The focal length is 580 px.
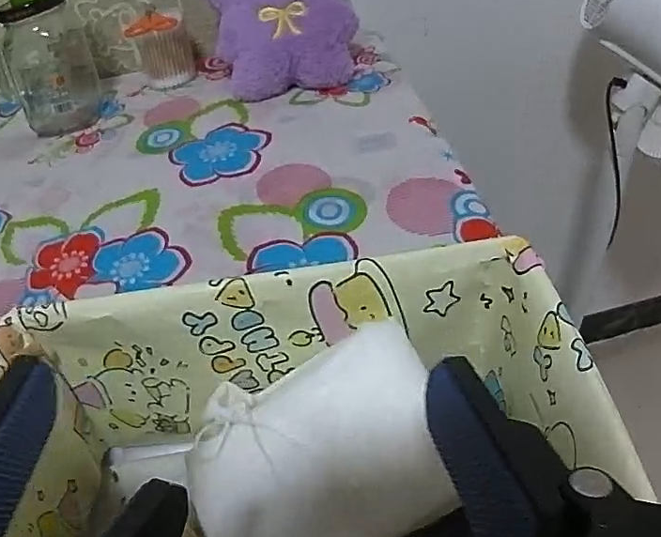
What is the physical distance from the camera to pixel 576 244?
0.93 m

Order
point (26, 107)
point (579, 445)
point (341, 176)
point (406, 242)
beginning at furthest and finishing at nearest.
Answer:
point (26, 107)
point (341, 176)
point (406, 242)
point (579, 445)

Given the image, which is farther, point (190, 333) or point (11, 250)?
point (11, 250)

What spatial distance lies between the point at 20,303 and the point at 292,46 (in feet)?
1.06

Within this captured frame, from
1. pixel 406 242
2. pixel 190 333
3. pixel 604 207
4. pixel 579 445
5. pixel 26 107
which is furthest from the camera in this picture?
pixel 604 207

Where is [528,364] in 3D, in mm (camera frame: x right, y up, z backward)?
(67, -33, -185)

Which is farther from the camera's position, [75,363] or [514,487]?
[75,363]

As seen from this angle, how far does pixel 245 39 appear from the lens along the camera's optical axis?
19.43 inches

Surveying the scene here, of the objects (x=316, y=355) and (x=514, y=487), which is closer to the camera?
(x=514, y=487)

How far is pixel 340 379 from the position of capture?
185 mm

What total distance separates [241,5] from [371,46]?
0.16 meters

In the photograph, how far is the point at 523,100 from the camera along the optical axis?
28.91 inches

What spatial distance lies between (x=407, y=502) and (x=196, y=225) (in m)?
0.27

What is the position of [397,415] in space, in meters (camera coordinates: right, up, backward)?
(0.022, -0.046, -0.176)

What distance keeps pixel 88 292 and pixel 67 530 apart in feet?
0.59

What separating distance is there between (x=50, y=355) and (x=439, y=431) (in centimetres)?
15.0

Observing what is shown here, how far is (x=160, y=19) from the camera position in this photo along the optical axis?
513 millimetres

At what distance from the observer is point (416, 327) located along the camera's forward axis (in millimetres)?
209

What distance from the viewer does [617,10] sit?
499 millimetres

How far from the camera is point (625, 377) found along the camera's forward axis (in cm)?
109.1

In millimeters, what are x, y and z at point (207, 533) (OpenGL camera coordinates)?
(-36, -86, -169)

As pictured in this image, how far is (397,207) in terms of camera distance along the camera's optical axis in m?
0.38

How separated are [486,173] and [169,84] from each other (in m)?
0.46
